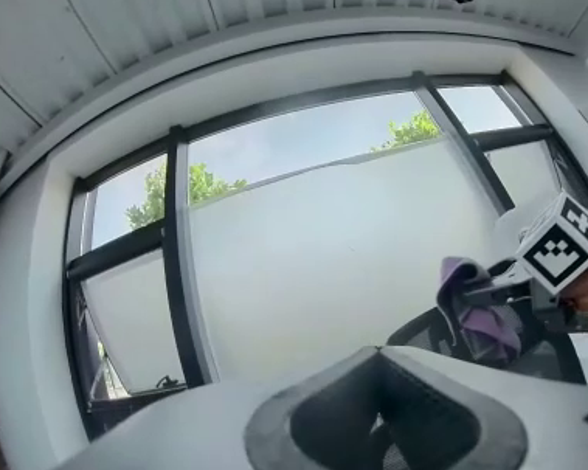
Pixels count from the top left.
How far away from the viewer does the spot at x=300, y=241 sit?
116.7 cm
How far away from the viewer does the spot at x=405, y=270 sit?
102.0 cm
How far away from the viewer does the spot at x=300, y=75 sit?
127.6 cm
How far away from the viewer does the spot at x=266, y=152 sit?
138.0 cm
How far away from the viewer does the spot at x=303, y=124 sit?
138.7 cm
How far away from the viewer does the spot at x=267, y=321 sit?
110.5 cm
